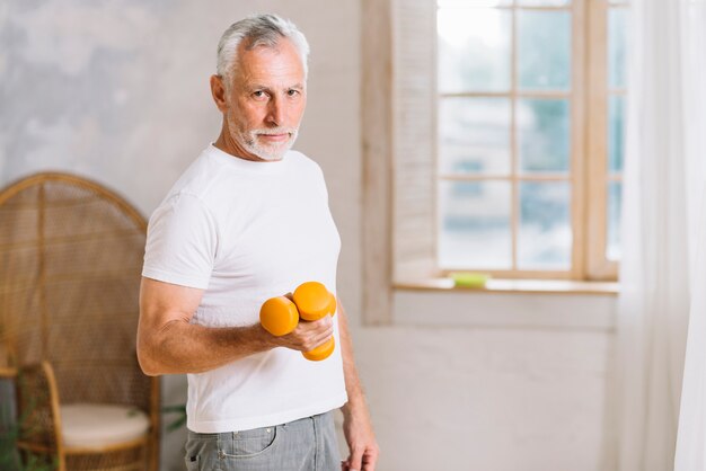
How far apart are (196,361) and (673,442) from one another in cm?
220

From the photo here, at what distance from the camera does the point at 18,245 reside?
3836 millimetres

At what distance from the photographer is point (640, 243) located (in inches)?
135

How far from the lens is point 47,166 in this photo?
12.9 ft

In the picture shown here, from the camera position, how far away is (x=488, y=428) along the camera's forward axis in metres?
3.67

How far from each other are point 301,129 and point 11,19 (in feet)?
4.01

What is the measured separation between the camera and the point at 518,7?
12.5 ft

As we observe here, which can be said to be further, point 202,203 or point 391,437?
point 391,437

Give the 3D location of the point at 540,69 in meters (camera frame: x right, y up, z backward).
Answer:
(0.72, 0.64, -3.85)

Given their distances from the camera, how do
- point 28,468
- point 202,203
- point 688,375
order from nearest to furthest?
point 202,203 → point 688,375 → point 28,468

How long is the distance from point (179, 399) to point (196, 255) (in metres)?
2.27

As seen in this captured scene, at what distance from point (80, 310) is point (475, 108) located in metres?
1.72

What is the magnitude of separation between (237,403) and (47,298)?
2235mm

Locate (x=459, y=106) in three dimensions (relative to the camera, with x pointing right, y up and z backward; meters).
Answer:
(0.41, 0.50, -3.90)

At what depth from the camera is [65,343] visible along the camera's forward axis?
391 cm

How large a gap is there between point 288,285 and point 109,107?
2258mm

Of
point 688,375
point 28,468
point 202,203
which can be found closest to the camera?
point 202,203

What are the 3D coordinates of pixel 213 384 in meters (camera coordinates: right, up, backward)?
(-0.26, -0.28, -1.87)

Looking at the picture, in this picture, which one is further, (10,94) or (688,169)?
(10,94)

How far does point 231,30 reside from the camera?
1.87 m

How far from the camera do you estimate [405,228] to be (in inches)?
148

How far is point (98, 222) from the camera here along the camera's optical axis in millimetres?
3900

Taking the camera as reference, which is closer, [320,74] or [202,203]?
[202,203]
